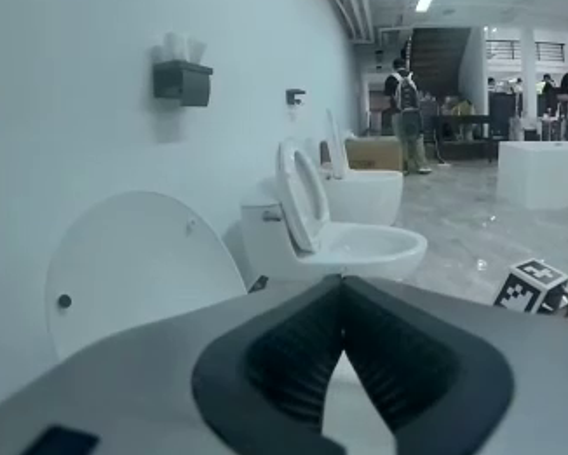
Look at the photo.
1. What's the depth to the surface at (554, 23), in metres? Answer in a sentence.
It's about 2.17 m away.
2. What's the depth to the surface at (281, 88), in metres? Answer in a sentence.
It's about 1.54 m away.
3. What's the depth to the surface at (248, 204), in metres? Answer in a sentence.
It's about 1.03 m away.
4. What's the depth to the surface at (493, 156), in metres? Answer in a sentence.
It's about 3.40 m away.
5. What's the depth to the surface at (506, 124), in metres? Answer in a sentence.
It's about 3.14 m away.
